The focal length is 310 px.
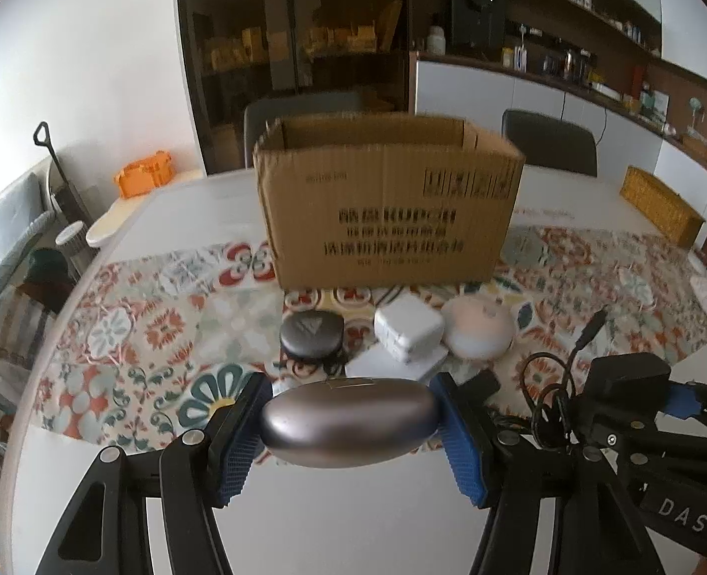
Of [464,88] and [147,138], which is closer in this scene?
[464,88]

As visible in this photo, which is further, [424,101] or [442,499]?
[424,101]

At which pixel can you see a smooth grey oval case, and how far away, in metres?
[349,422], 0.086 metres

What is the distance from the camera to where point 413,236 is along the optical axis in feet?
0.88

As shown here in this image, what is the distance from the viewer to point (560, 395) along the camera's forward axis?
0.355 ft

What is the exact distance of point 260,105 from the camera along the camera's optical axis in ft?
2.60

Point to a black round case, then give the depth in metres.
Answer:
(311, 335), 0.247 metres

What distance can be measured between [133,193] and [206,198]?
1.14 m

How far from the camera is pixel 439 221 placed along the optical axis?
25.6cm

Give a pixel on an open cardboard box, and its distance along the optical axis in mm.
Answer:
[389,200], 241 mm

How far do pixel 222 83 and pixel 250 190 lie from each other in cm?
80.3

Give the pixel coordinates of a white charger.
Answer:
(409, 332)

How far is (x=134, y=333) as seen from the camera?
282 mm

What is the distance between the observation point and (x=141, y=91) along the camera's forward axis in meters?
1.05

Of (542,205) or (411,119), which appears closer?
(411,119)

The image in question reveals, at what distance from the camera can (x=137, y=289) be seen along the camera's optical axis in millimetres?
339

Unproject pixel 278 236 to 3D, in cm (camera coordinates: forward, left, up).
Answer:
(26.0, 6.5, 4.5)

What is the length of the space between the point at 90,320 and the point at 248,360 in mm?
261

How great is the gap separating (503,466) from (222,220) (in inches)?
19.21

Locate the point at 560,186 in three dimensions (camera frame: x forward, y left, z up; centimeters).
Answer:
(57.0, -48.2, 24.1)

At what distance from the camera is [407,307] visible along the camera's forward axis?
243 mm
